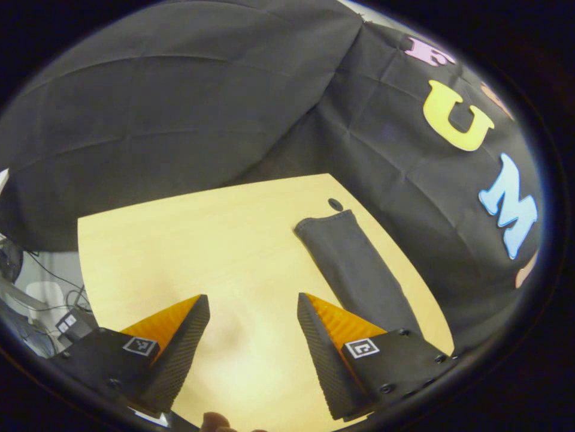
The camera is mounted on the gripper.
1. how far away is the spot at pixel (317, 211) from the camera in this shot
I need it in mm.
Approximately 576 mm.
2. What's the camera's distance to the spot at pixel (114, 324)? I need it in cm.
It's 15.1 cm away.
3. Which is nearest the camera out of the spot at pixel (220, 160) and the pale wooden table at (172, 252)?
The pale wooden table at (172, 252) is closest.
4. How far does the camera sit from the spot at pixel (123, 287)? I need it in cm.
20.3 cm, roughly.
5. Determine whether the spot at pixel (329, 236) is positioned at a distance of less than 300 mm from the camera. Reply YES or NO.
NO
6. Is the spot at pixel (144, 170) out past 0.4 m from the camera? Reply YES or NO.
YES
